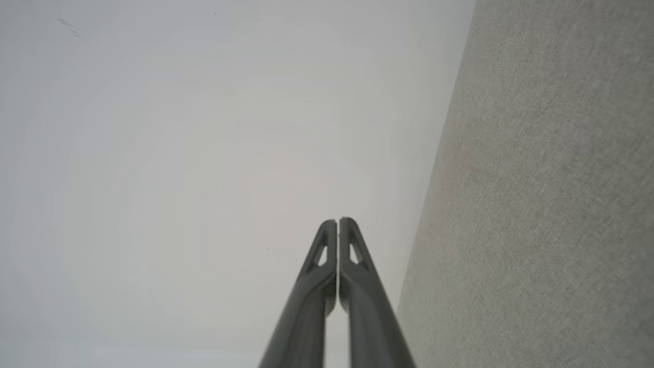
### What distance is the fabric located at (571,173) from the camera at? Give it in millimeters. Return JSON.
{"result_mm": 161}

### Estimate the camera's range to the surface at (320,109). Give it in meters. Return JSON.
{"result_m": 0.501}

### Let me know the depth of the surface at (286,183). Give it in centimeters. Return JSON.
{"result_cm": 56.0}

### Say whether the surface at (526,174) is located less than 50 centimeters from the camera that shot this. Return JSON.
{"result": true}

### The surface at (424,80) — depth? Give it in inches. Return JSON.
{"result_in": 19.0}

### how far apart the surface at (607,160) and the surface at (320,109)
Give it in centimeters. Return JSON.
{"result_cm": 41.0}

